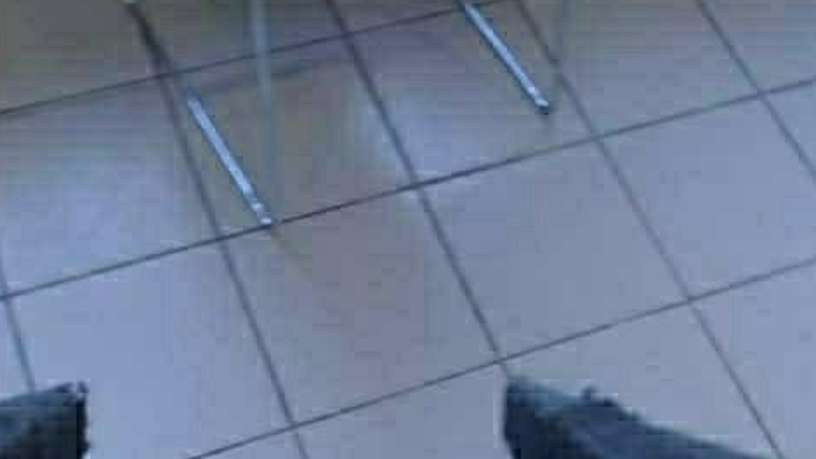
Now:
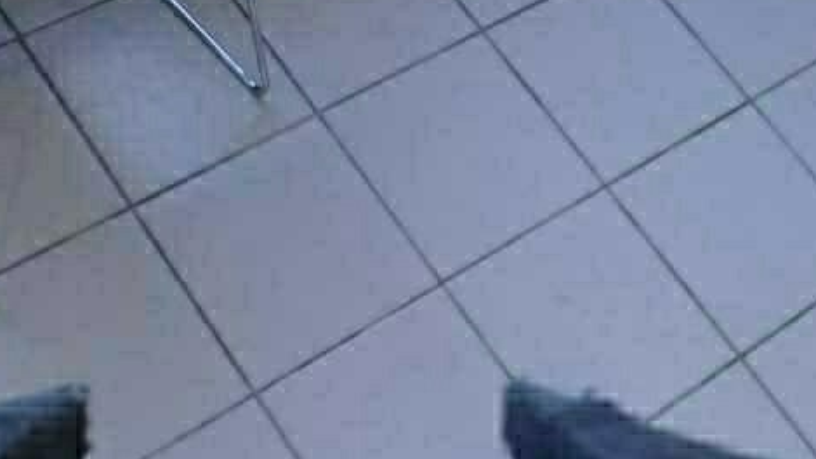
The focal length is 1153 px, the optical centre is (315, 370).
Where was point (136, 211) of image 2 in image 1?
[421, 190]
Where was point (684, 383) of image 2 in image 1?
out of view
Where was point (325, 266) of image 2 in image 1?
[583, 267]
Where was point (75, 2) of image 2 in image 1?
[399, 14]
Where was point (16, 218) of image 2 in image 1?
[318, 178]
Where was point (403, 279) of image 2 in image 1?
[653, 290]
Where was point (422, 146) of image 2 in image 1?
[689, 182]
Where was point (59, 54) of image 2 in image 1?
[378, 54]
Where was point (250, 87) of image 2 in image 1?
[539, 107]
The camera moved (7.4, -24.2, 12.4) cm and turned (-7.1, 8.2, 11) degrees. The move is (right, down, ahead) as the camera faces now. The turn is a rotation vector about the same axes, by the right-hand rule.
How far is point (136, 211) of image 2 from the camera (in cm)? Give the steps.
Same point in image 1: (421, 190)
Lens distortion: small
Corrected for the turn = (421, 190) rotated by (7.1, -8.2, -11) degrees = (206, 39)
Disparity in y = 39 − 211 = -172 px
Pixels from centre = 39 − 370 = -331 px
Depth = (focal length × move down − pixels from centre × move ahead) ÷ disparity = (1153 × (-24.2) − (-331) × 12.4) ÷ (-172) = (-27902.6 − (-4104.4)) ÷ (-172) = -23798.2 ÷ (-172) = 138.4 cm
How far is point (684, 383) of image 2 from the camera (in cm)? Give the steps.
Same point in image 1: out of view, so can't triangulate
Depth by eye ≈ 137.9 cm
